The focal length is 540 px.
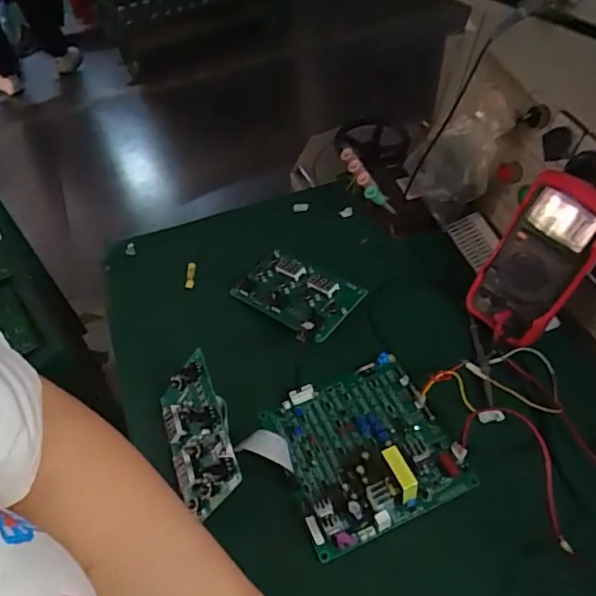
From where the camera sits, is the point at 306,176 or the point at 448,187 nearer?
the point at 448,187

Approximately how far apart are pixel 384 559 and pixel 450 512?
0.265 ft

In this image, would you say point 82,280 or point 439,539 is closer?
point 439,539

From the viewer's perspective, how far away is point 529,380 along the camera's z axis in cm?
60.8

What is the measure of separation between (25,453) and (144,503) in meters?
0.084

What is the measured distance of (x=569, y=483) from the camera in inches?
21.06

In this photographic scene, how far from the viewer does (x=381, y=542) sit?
53.4 centimetres

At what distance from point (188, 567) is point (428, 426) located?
0.341 meters

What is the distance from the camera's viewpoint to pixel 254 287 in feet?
2.442

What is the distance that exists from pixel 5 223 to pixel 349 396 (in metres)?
0.978

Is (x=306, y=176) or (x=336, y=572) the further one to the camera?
(x=306, y=176)

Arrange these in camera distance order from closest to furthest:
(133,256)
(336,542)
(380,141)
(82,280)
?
(336,542) → (133,256) → (380,141) → (82,280)

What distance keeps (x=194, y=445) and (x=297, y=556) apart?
152 mm

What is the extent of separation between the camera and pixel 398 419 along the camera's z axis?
0.602 m

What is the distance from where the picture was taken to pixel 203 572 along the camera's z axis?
0.319 metres

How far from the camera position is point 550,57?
62.8cm

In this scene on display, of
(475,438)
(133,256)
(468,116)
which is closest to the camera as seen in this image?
(475,438)

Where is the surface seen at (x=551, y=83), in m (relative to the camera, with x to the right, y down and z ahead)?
(0.307, -0.260, 0.655)

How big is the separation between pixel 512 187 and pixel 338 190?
0.258 m

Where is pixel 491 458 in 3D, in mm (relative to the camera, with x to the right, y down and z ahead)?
(202, 167, 565)

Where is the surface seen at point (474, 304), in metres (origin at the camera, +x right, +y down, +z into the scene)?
(0.214, 0.007, 0.657)

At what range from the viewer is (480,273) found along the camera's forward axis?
2.136 feet

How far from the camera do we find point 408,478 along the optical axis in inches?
20.33
